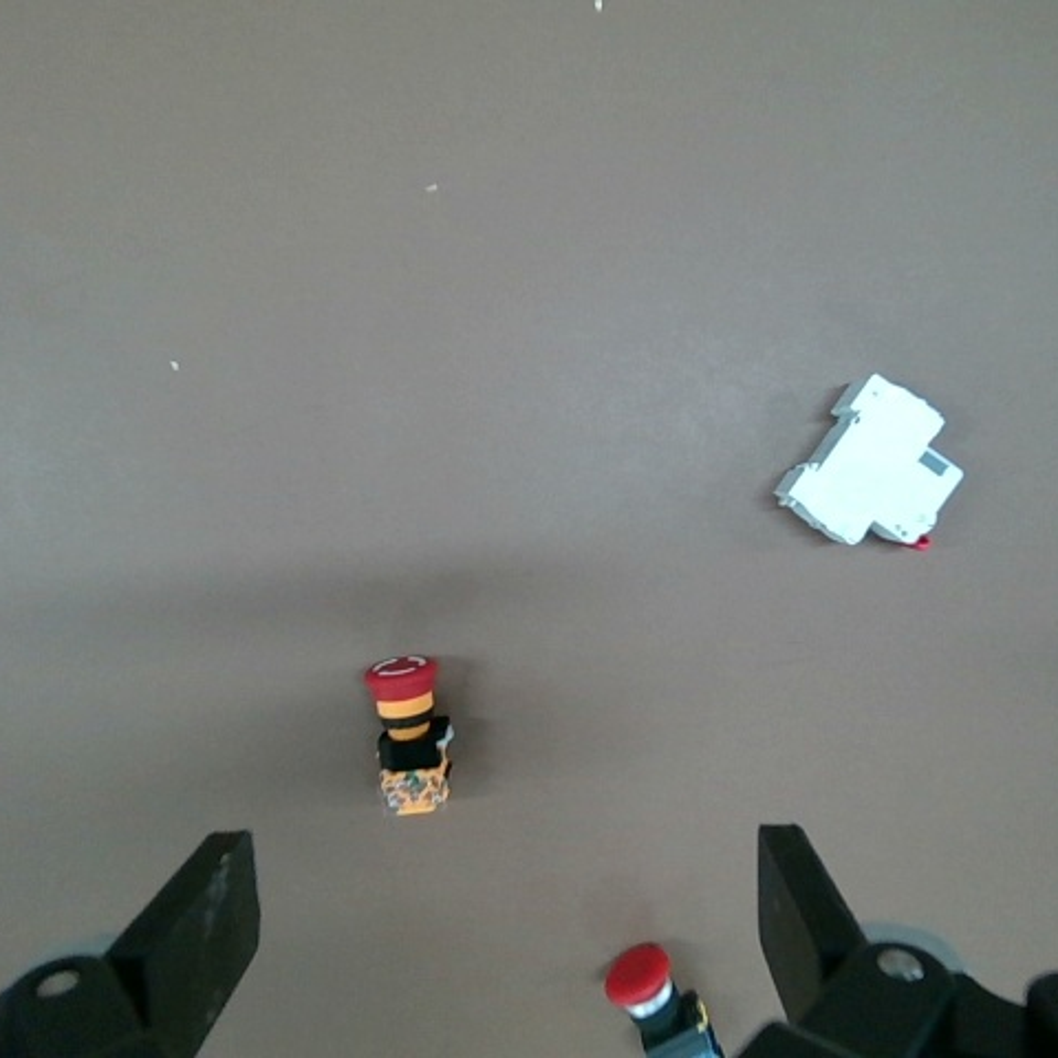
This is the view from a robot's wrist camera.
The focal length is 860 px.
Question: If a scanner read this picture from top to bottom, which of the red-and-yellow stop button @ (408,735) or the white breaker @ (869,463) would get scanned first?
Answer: the white breaker

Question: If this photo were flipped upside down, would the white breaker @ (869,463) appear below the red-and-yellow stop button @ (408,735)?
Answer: yes

